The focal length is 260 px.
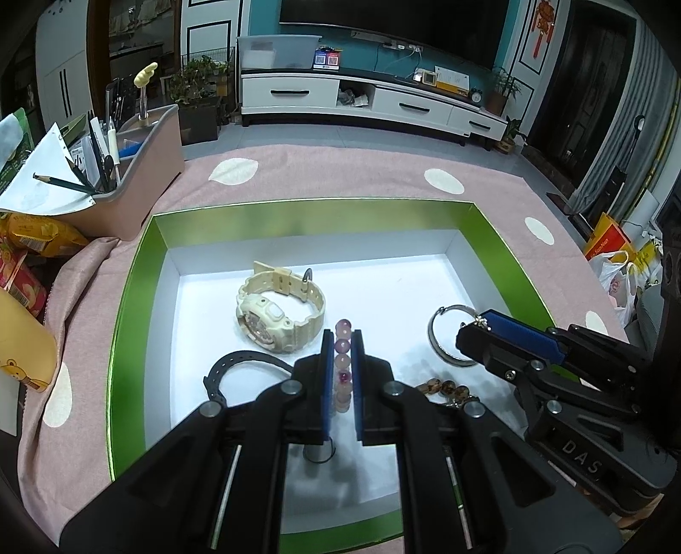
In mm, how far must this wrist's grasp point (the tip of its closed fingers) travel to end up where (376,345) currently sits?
74

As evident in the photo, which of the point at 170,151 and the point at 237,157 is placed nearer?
the point at 170,151

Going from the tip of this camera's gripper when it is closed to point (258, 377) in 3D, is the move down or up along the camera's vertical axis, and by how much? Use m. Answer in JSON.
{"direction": "down", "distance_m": 0.040}

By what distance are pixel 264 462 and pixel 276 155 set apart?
0.379 metres

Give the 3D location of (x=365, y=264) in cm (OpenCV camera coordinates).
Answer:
(2.3, -0.5, 24.4)

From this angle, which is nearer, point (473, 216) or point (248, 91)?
point (473, 216)

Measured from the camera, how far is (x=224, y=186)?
0.973 feet

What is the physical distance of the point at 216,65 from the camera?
1130 mm

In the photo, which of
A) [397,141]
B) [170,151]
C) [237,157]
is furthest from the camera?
[397,141]

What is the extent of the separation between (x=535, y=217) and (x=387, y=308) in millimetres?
384

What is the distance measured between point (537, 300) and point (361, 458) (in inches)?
6.60

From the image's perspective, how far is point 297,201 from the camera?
178 mm

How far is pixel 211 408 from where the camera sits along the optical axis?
0.064 meters

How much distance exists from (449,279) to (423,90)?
67.49 inches

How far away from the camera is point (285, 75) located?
1199 mm

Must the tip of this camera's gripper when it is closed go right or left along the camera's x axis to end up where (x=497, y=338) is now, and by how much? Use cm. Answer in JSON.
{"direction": "right", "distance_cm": 7.8}

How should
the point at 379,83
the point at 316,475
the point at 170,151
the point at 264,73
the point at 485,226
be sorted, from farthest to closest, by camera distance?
the point at 379,83 → the point at 264,73 → the point at 170,151 → the point at 485,226 → the point at 316,475

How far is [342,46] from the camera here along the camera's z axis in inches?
52.10

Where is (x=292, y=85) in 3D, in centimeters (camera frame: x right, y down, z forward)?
(-29.0, -111.0, 126.8)

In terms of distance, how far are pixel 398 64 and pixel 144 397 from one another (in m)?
2.161

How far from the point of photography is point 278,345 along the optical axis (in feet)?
0.539

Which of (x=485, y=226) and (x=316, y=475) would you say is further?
(x=485, y=226)

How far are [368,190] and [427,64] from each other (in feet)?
6.344

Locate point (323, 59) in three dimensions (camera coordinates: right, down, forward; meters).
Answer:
(-0.107, -1.308, 1.237)

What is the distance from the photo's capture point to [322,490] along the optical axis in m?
0.122

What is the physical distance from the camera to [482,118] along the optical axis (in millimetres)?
1566

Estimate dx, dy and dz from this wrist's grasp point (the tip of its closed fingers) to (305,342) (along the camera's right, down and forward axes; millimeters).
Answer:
(-24, 16, 47)
